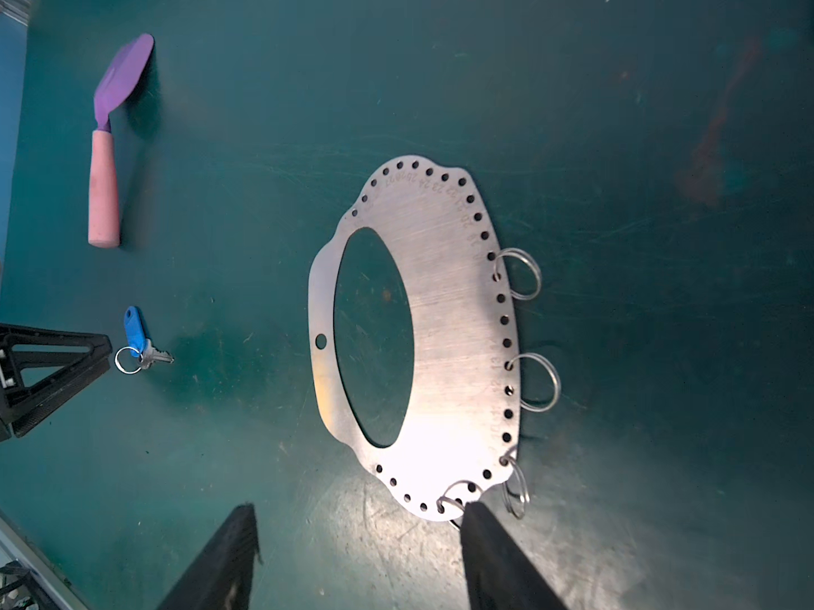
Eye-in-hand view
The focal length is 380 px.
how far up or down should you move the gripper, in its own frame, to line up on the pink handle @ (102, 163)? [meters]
In the gripper's frame, the vertical correction needed to align with the pink handle @ (102, 163) is 0.040 meters up.
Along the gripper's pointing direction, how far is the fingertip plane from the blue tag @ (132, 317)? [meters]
0.242 meters from the fingertips.
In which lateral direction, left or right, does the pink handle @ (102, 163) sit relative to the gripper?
It's left for the pink handle @ (102, 163).
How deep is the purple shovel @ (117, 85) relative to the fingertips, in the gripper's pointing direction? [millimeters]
Approximately 354 millimeters.
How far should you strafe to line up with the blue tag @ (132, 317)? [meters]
0.198 meters to the left, roughly.
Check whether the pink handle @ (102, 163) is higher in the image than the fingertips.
Yes.
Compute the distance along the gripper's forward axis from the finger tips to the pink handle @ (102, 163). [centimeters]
Looks like 31.4 centimeters.
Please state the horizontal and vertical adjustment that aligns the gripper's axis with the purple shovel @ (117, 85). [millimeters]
It's 224 millimeters to the left and 103 millimeters up.
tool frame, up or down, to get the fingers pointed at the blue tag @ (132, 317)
For pointing at the blue tag @ (132, 317), the required vertical shift in gripper coordinates is down.
